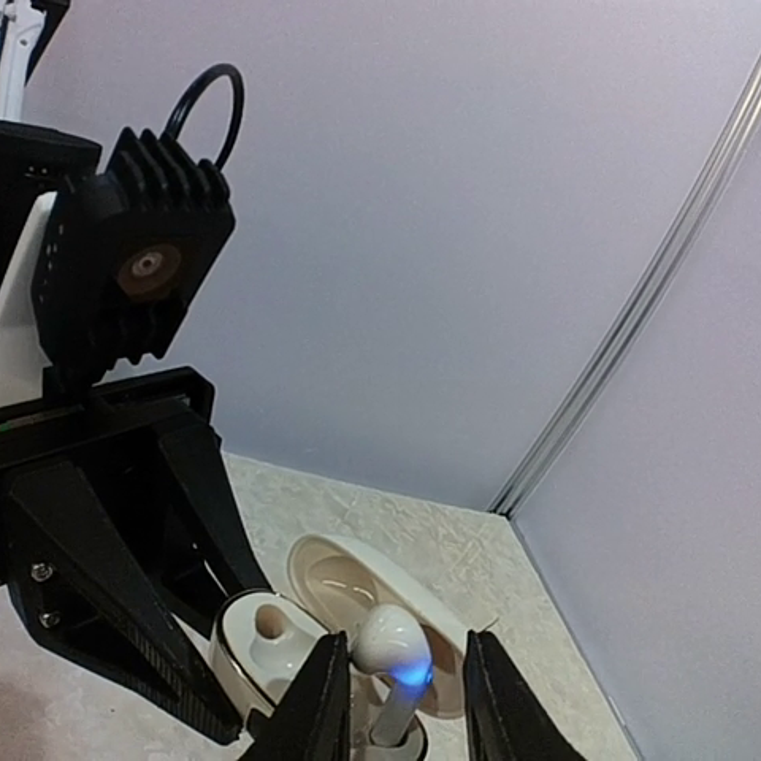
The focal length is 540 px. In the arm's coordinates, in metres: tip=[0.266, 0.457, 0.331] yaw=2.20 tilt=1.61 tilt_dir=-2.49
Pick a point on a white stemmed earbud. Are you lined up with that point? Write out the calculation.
White stemmed earbud: pixel (389, 646)
Going straight down, the gripper lands at: (406, 656)
Error right in the image ≈ -0.006 m
Error up in the image ≈ -0.003 m
Image right, in the arm's axes = (cos(yaw), sin(yaw)) = (cos(2.20), sin(2.20)) = (-0.589, 0.808)
Image up, in the arm's axes = (-sin(yaw), cos(yaw)) = (-0.808, -0.589)
Move = error right · image right + error up · image up = -0.006 · (-0.589, 0.808) + (-0.003) · (-0.808, -0.589) = (0.006, -0.003) m
New position = tip + move = (0.266, 0.457) + (0.006, -0.003) = (0.272, 0.454) m
Length of the move = √(0.006² + (-0.003)²) = 0.007 m
Lined up (within 0.02 m)? 0.007 < 0.02, so yes
